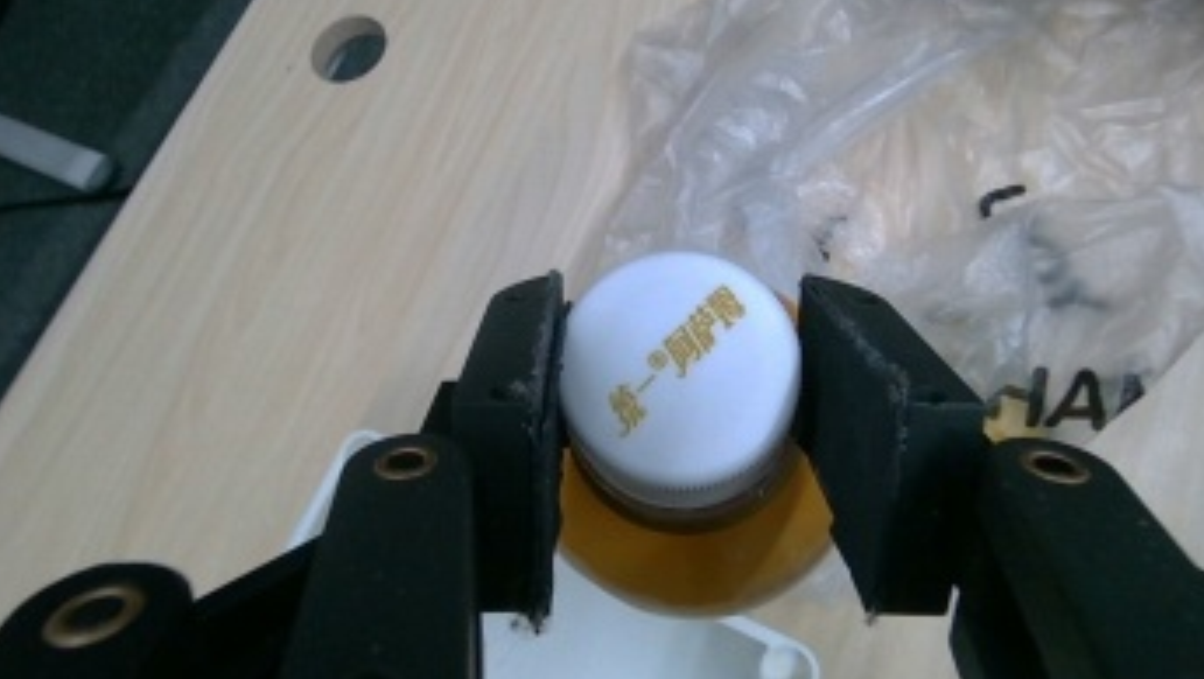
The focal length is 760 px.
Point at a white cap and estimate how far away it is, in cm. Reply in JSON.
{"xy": [680, 379], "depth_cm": 9.1}
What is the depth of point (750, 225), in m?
0.317
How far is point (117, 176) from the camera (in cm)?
134.3
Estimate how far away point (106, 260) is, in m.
0.444
